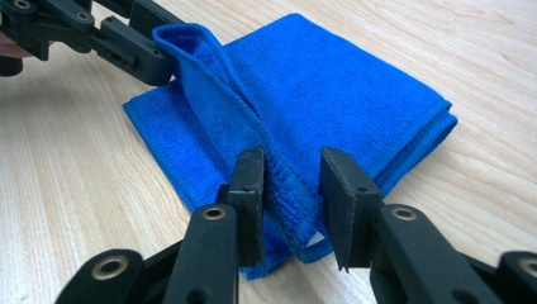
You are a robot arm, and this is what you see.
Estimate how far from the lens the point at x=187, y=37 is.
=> 16.3 cm.
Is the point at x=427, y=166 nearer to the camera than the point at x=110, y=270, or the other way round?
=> The point at x=110, y=270.
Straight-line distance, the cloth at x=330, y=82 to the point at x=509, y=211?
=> 11.2 cm.
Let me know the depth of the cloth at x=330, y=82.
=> 16.7 cm.
